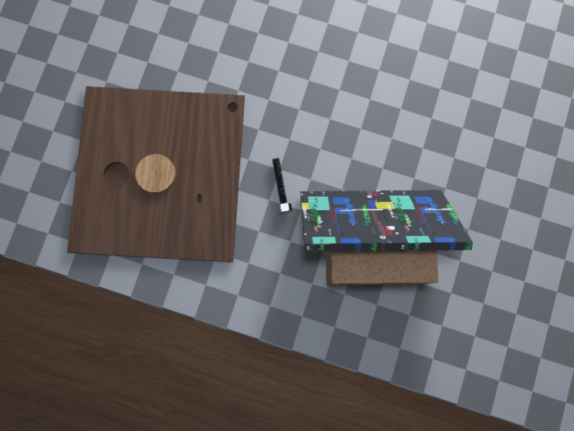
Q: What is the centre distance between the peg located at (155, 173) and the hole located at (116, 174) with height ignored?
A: ~5.0 cm
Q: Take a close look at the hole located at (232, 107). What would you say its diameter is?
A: ~1.3 cm
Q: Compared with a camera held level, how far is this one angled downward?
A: ~82 deg
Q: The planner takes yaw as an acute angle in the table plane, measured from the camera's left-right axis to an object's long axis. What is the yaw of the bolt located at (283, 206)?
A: ~80 deg
